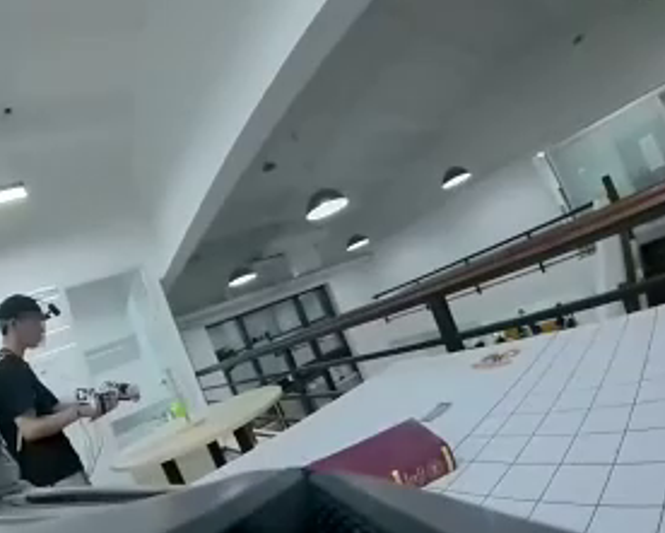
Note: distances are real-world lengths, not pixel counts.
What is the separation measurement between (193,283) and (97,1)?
4.553 meters

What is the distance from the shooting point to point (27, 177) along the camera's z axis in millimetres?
3194

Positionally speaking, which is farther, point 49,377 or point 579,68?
point 579,68

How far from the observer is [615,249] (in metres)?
4.128

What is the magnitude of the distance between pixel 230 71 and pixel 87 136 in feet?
7.811

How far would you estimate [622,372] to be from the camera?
19.85 inches

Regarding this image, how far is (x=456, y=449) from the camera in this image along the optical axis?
527 mm

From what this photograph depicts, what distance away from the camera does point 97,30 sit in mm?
2303

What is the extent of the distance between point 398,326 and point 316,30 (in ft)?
18.842

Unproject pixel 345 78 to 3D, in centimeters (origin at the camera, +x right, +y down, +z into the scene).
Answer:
(17.2, -219.4, 403.3)

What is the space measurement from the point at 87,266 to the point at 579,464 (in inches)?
170.72

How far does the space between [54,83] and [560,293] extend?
6872 mm

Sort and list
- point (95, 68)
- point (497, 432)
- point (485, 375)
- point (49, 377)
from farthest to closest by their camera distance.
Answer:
point (49, 377) → point (95, 68) → point (485, 375) → point (497, 432)

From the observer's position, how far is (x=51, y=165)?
328.6 centimetres

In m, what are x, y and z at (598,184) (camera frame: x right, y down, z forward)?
(4.416, -1.408, 5.335)

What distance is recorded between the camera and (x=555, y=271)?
5380mm

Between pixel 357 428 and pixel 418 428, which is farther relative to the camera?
pixel 357 428

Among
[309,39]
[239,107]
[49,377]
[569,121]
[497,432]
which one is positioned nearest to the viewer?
[497,432]

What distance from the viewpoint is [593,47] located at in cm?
414.6

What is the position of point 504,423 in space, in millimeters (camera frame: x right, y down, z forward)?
(289, 255, 544)

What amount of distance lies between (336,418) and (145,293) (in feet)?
11.707

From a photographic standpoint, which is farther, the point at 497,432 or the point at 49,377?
the point at 49,377

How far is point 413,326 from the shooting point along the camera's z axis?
21.365ft
